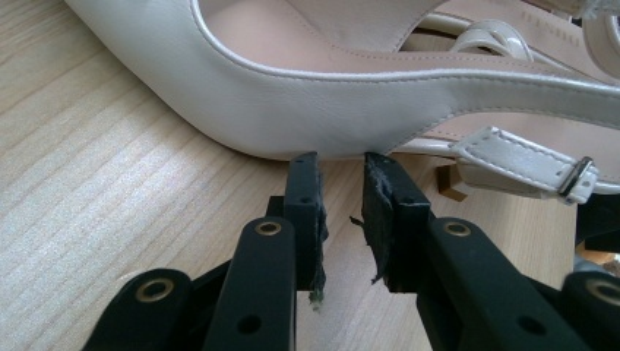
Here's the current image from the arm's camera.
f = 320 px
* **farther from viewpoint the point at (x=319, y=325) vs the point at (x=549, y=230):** The point at (x=549, y=230).
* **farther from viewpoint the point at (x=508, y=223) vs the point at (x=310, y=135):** The point at (x=508, y=223).
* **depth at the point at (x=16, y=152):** 3.6 inches.
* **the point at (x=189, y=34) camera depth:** 3.5 inches.
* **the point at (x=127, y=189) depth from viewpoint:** 3.9 inches.
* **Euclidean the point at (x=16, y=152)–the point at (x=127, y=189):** 1.2 inches.
